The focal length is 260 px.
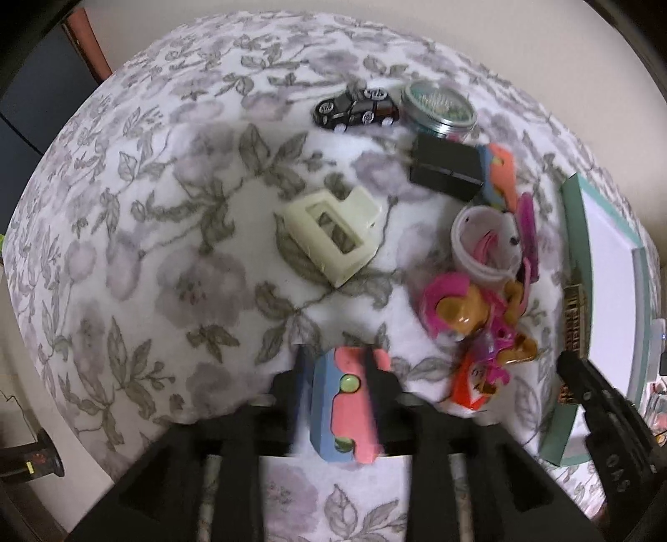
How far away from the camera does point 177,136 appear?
0.174 metres

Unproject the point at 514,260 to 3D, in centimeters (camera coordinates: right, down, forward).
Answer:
(10.7, -1.5, 12.3)

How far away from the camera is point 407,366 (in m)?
0.151

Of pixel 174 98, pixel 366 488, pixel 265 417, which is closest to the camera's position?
pixel 265 417

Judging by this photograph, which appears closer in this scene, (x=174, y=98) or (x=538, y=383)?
(x=538, y=383)

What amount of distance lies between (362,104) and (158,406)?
10.91 inches

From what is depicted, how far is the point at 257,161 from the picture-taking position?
17.5 cm

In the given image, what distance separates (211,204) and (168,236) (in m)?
0.042

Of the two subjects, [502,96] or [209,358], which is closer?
[209,358]

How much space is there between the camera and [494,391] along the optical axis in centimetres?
12.2

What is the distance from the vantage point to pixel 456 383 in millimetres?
145

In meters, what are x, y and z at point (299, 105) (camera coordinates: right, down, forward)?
(-0.030, -0.166, 0.191)

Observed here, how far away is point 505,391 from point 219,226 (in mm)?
241

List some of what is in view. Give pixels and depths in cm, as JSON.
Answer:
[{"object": "pink-and-blue toy block", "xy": [346, 409], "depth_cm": 12.1}, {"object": "flowered cloth", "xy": [175, 234], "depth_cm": 16.3}]

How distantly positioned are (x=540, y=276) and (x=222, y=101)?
343 mm

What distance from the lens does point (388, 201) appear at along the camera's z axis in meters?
0.172

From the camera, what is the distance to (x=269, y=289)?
0.516 ft

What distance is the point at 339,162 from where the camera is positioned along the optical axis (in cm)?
17.8
